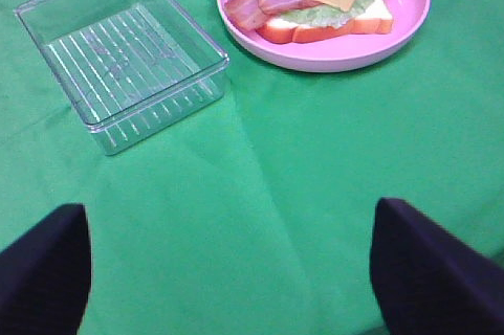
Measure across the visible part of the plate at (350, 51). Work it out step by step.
True size ≈ 20.8 cm
Edge pixels: (217, 1), (430, 1)
Size in the image = 430 − 217 = 213 px
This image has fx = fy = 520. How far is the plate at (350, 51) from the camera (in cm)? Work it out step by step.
Depth = focal length × true size ÷ size in the image = 520 × 20.8 ÷ 213 = 50.8 cm
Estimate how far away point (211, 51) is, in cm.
46.0
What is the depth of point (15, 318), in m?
0.08
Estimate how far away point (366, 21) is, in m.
0.50
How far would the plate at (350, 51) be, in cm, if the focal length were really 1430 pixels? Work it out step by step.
Depth = focal length × true size ÷ size in the image = 1430 × 20.8 ÷ 213 = 139.6 cm
